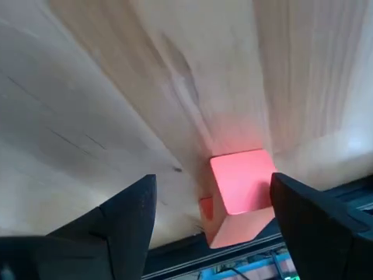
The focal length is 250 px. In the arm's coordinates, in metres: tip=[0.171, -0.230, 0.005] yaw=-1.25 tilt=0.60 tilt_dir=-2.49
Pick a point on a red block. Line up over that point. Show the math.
Red block: pixel (242, 180)
Spot straight below the gripper: (217, 183)
Offset right in the picture ~ 0.012 m
Offset up in the picture ~ -0.004 m
Picture right, in the arm's axes = (cos(yaw), sin(yaw)) = (cos(-1.25), sin(-1.25)) = (0.315, -0.949)
Picture up, in the arm's axes = (-sin(yaw), cos(yaw)) = (0.949, 0.315)
Move = offset right * picture right + offset up * picture up = 0.012 * (0.315, -0.949) + (-0.004) * (0.949, 0.315) = (0.000, -0.013) m
Goal = tip + move = (0.171, -0.230) + (0.000, -0.013) = (0.171, -0.243) m
Distance to move = sqrt(0.000**2 + (-0.013)**2) = 0.013 m
Lined up before moving (within 0.02 m)? 0.013 < 0.02, so yes
